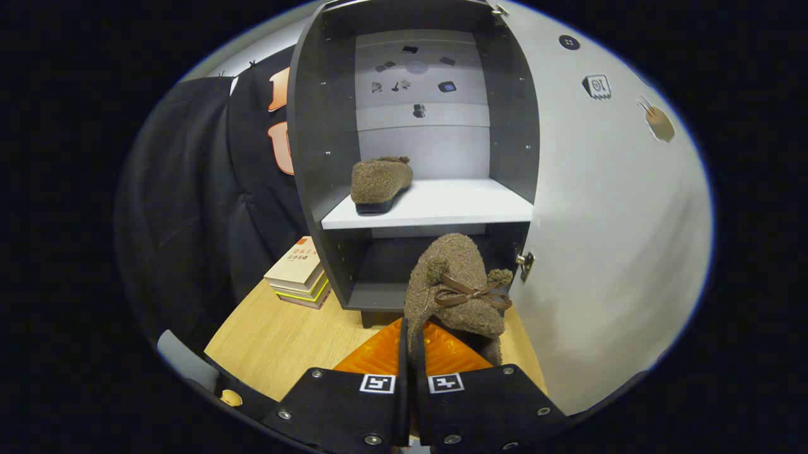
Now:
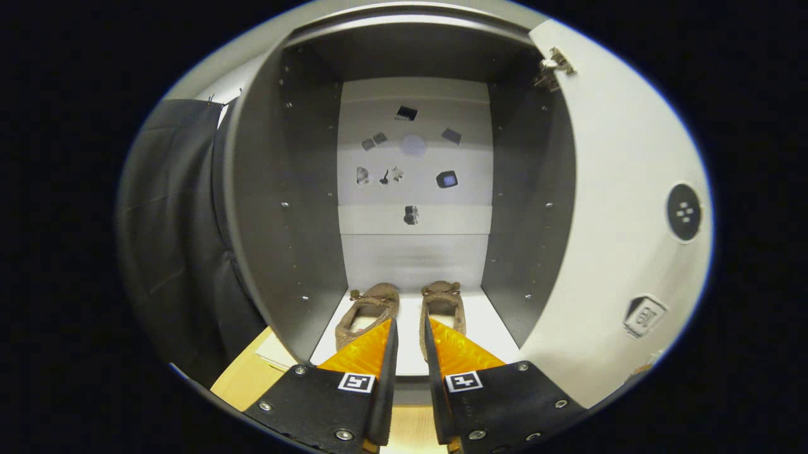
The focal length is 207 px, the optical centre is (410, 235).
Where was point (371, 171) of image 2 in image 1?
[384, 84]
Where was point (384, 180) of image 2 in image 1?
[395, 89]
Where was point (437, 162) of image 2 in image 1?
[437, 76]
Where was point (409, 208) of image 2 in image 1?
[417, 105]
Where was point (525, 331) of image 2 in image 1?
[533, 176]
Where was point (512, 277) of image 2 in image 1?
[512, 144]
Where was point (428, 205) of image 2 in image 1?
[433, 104]
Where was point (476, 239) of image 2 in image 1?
[478, 133]
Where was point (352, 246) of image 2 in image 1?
[369, 143]
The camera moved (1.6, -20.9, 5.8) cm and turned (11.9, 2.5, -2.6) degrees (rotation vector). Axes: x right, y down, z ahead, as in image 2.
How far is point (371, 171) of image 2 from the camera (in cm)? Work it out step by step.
In image 1: (384, 84)
Lens distortion: too large to triangulate
Depth by eye ≈ 42.9 cm
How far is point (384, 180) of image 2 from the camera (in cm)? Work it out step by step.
In image 1: (395, 89)
Lens distortion: too large to triangulate
Depth by eye ≈ 43.5 cm
